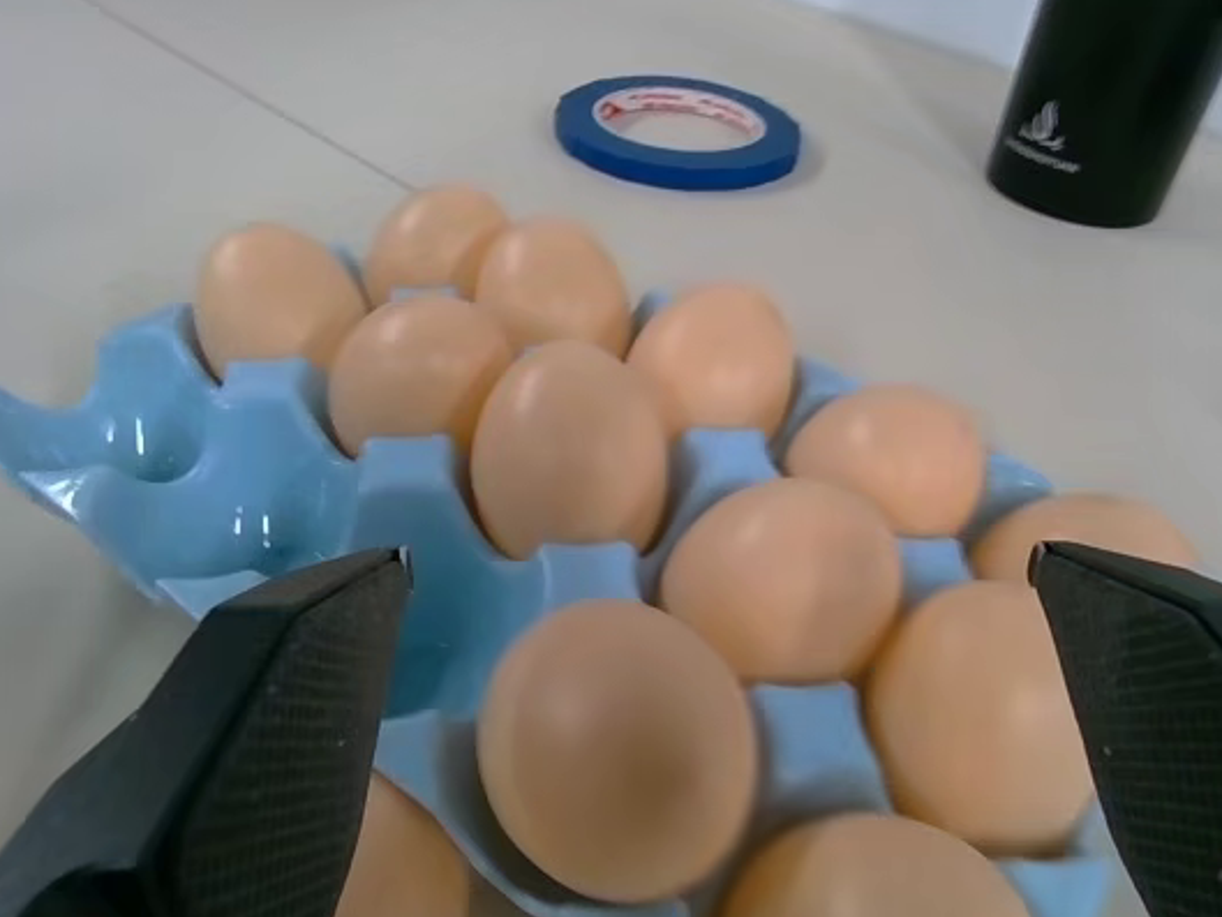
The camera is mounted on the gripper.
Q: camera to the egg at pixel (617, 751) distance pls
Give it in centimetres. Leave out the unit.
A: 12.9
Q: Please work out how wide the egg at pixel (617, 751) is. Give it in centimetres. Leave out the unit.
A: 4.5
